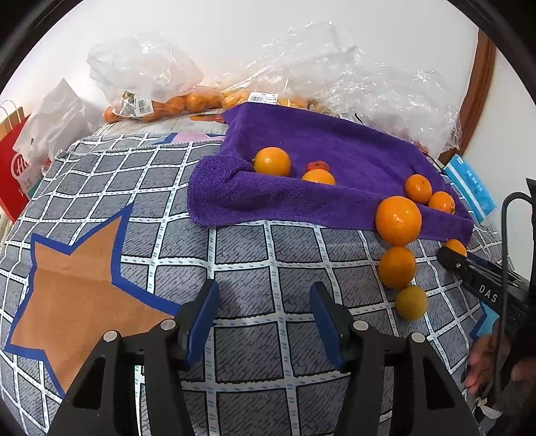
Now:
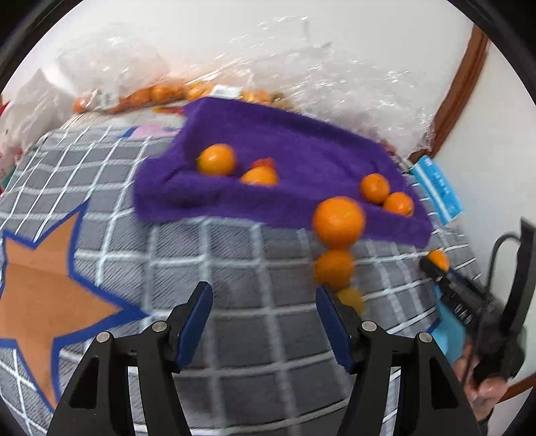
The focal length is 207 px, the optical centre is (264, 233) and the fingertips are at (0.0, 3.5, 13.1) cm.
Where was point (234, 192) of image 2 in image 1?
[297, 193]
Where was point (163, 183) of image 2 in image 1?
[223, 184]
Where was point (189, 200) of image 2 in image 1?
[250, 202]
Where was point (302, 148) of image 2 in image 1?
[345, 152]
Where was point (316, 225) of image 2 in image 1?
[379, 224]
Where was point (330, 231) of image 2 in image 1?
[392, 229]
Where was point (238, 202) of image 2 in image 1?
[300, 203]
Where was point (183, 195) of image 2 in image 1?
[245, 196]
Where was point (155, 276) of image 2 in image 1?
[218, 282]
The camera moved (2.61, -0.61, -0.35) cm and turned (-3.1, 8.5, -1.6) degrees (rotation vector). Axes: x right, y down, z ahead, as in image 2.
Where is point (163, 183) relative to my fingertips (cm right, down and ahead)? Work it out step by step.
In image 1: (223, 184)
Lens distortion: too large to triangulate
Estimated depth ≈ 12.9 cm
Right of the camera ≈ -7.1 cm
Down from the camera ≈ -3.5 cm
From the fingertips = (right, down, depth) − fingertips = (-7.1, -3.5, 12.9) − (0.0, 3.5, 13.1) = (-7.1, -7.0, -0.2) cm
Between the fingers? no
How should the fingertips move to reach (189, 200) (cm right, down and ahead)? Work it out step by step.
In image 1: (250, 202)
Lens distortion: too large to triangulate
Estimated depth ≈ 14.5 cm
Right of the camera ≈ -5.6 cm
Down from the camera ≈ -2.4 cm
From the fingertips = (right, down, depth) − fingertips = (-5.6, -2.4, 14.5) − (0.0, 3.5, 13.1) = (-5.6, -5.9, 1.4) cm
Between the fingers? no
